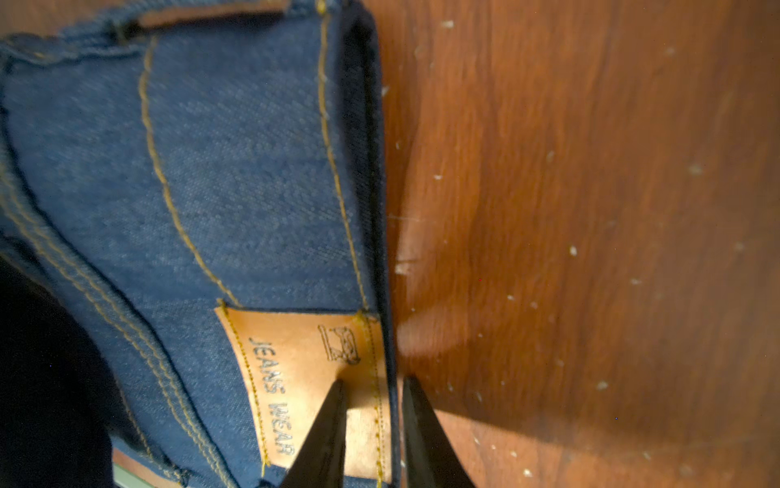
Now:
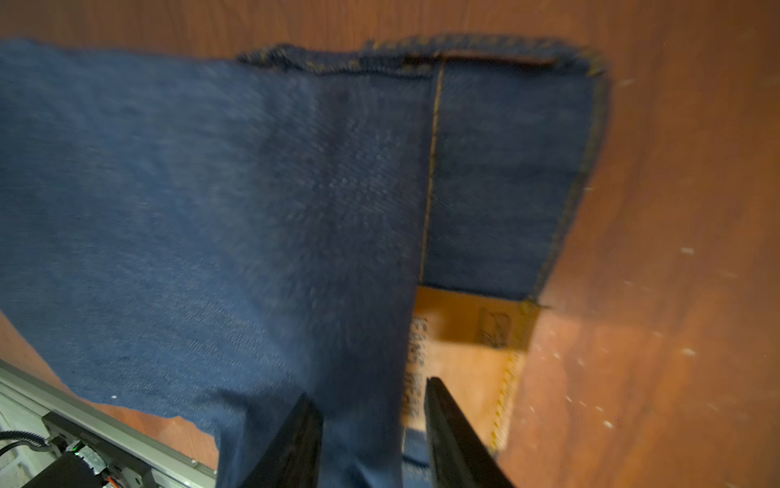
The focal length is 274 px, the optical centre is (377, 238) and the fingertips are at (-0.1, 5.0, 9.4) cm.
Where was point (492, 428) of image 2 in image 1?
[378, 478]
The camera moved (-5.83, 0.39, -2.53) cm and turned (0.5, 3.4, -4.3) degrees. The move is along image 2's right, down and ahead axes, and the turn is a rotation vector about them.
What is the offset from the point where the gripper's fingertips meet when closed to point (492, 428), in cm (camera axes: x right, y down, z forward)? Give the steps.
Match in image 1: (378, 478)
Lens distortion: small
Without the rotation = (378, 478) rotated by (-0.5, -3.4, 4.3) degrees = (343, 482)
Shift in x = 343 - 492 = -149 px
Pixels from centre = 343 - 377 = -34 px
Depth = (focal length * move right - pixels from centre * move ahead) / shift = (274 * (-5.83) - (-34) * (-2.53)) / (-149) = (-1597.42 - 86.02) / (-149) = -1683.44 / (-149) = 11.3 cm
Right of the camera: about 4.8 cm
Down from the camera: about 7.4 cm
From the fingertips = (right, down, depth) - fingertips = (4.8, 7.4, 11.3) - (-0.1, 5.0, 9.4) = (4.9, 2.4, 1.9) cm
Between the fingers? no
